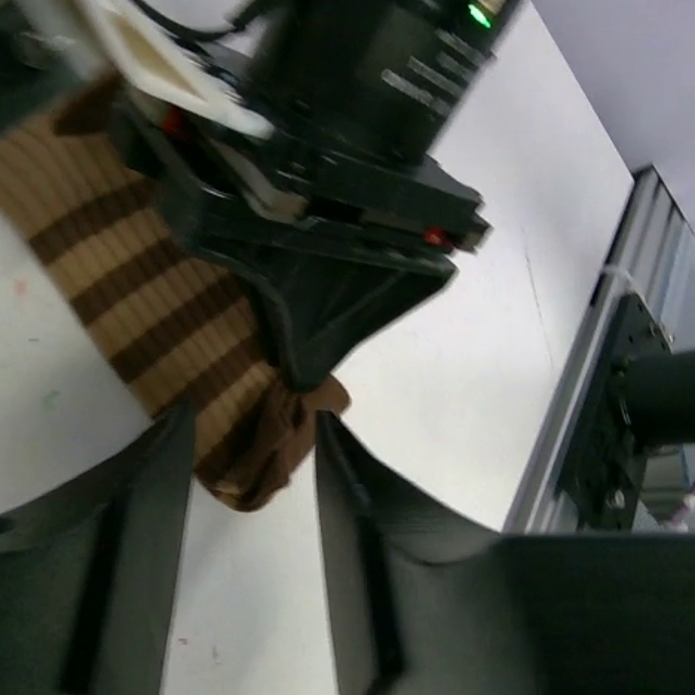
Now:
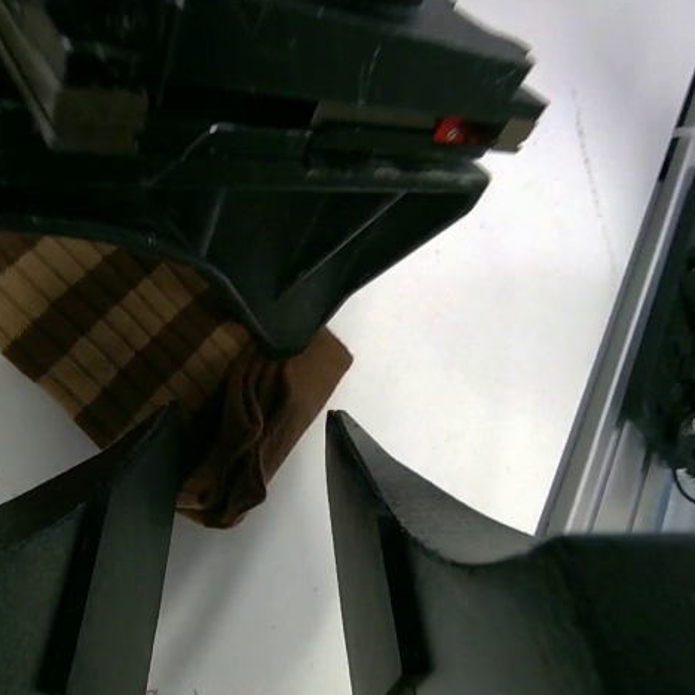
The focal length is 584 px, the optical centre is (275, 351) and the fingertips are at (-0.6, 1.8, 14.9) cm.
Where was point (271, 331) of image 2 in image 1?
[300, 366]
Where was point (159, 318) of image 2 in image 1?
[216, 352]
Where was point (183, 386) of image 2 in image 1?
[229, 402]
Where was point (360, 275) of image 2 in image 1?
[366, 330]
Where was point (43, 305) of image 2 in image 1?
[142, 330]
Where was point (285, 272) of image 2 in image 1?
[318, 321]
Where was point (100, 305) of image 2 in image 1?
[178, 336]
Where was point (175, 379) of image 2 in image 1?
[225, 396]
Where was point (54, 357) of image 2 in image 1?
[144, 367]
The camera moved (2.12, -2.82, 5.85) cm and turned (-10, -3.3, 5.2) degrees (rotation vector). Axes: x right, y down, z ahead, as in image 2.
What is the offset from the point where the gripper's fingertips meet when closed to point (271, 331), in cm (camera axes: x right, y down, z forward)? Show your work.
Match in image 1: (300, 366)
Lens distortion: small
Without the rotation = (300, 366) rotated by (10, 3.3, -5.2) degrees = (331, 259)
Disparity in y = 259 − 331 = -72 px
Pixels from centre = 259 − 351 = -92 px
Depth = (focal length × move down − pixels from centre × move ahead) ÷ disparity = (584 × (-2.82) − (-92) × 5.85) ÷ (-72) = (-1646.88 − (-538.2)) ÷ (-72) = -1108.68 ÷ (-72) = 15.4 cm
Right of the camera = (x − centre x) × depth ÷ focal length = (271 − 275) × 15.4 ÷ 584 = -0.1 cm
Down from the camera = (y − centre y) × depth ÷ focal length = (331 − 351) × 15.4 ÷ 584 = -0.5 cm
Offset = (right, down, depth) − fingertips = (-0.1, -0.5, 15.4) − (-0.6, 1.8, 14.9) = (0.5, -2.3, 0.5) cm
Between the fingers? no
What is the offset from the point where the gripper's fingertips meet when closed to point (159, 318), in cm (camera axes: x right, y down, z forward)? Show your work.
Match in image 1: (216, 352)
Lens distortion: small
Without the rotation = (216, 352) rotated by (10, 3.3, -5.2) degrees = (245, 253)
Disparity in x = 245 − 159 = 86 px
Pixels from centre = 245 − 275 = -30 px
Depth = (focal length × move right − pixels from centre × move ahead) ÷ disparity = (584 × 2.12 − (-30) × 5.85) ÷ 86 = (1238.08 − (-175.5)) ÷ 86 = 1413.58 ÷ 86 = 16.4 cm
Right of the camera = (x − centre x) × depth ÷ focal length = (159 − 275) × 16.4 ÷ 584 = -3.3 cm
Down from the camera = (y − centre y) × depth ÷ focal length = (318 − 351) × 16.4 ÷ 584 = -0.9 cm
Offset = (right, down, depth) − fingertips = (-3.3, -0.9, 16.4) − (-0.6, 1.8, 14.9) = (-2.7, -2.7, 1.5) cm
Between the fingers? no
